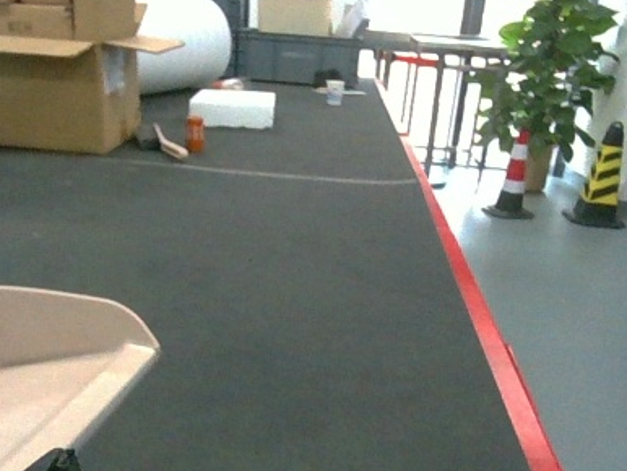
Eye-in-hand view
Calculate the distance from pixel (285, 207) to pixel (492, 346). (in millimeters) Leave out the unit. 557
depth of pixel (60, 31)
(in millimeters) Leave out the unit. 1443
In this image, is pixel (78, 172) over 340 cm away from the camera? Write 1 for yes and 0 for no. 0
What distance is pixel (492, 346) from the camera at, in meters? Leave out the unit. 0.78
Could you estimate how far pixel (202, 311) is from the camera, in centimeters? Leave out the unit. 81
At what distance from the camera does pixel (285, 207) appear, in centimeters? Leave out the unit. 123
